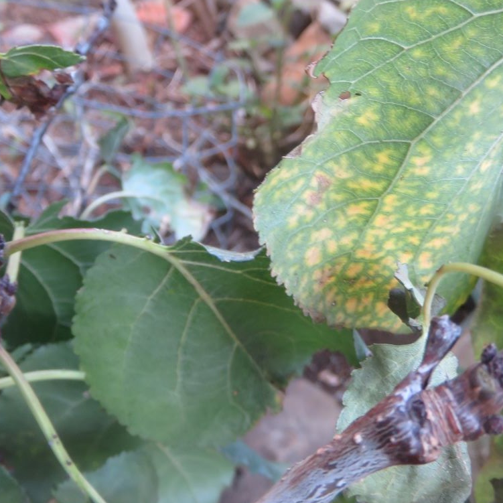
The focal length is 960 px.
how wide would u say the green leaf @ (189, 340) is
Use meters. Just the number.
0.052

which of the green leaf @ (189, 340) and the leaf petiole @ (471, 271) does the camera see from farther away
green leaf

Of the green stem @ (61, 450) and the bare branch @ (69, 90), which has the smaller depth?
green stem

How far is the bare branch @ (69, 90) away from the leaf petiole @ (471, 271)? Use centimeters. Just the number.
16.2

